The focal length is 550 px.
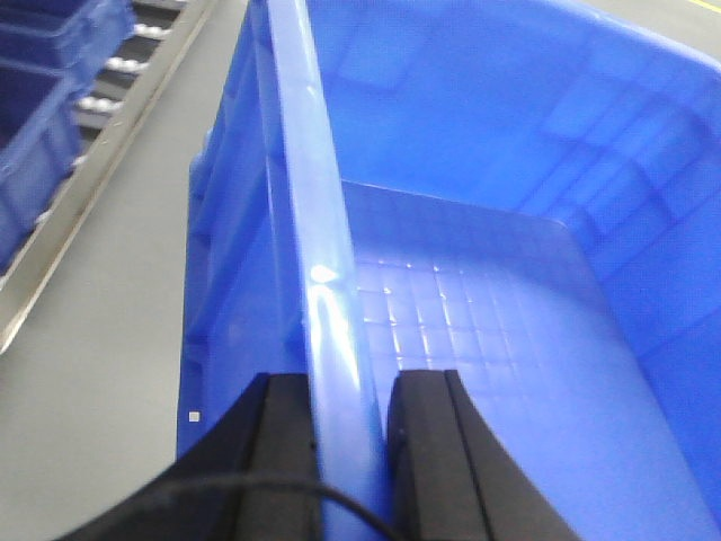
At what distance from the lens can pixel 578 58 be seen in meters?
0.328

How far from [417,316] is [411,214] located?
81 mm

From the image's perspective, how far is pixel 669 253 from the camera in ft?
1.295

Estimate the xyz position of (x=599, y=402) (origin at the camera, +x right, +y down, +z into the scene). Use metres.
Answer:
(0.165, 0.103, 0.368)

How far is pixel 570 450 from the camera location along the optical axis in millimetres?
337

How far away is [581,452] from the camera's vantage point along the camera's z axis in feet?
1.122

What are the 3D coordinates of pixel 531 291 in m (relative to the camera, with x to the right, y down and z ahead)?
(0.131, 0.033, 0.400)

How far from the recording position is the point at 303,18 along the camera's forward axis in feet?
0.632

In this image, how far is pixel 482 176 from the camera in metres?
0.405

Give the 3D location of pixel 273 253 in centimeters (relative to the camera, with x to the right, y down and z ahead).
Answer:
(-1.9, 0.2, 14.3)

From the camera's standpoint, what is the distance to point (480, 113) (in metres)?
0.352

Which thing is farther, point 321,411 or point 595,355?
point 595,355

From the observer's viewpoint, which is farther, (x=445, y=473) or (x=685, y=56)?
(x=685, y=56)

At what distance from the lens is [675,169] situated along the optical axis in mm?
387

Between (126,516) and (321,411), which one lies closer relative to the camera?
(126,516)

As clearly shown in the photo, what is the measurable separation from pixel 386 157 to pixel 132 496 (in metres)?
0.319

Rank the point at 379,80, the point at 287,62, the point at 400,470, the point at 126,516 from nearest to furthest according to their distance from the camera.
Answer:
the point at 126,516 → the point at 400,470 → the point at 287,62 → the point at 379,80

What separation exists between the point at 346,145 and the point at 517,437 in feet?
0.679

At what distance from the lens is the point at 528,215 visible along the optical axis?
17.67 inches

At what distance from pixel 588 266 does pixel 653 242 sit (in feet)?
0.169

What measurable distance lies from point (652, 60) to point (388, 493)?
33.7cm

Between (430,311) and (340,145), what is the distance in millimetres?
122

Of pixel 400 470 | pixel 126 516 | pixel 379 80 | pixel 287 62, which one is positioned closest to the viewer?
pixel 126 516
